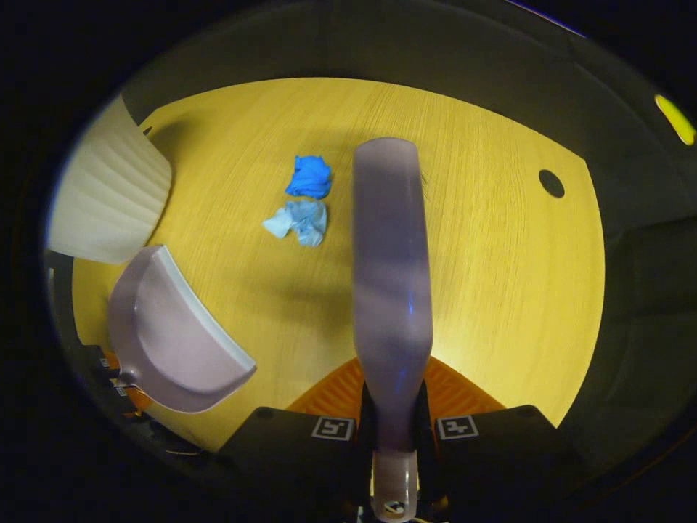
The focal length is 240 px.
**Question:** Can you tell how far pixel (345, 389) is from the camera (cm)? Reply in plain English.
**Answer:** Maybe 9.6 cm.

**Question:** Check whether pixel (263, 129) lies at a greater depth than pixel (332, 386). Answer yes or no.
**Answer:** yes

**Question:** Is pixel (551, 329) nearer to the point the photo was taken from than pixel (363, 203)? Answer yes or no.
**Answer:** no

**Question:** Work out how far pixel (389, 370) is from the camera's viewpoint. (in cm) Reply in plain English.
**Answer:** 8.7 cm or so.

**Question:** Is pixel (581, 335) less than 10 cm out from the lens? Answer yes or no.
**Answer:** no

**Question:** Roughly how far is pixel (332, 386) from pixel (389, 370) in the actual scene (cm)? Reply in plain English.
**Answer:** I get 3.3 cm.

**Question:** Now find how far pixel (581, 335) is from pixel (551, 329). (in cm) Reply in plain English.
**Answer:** Around 7.6 cm.

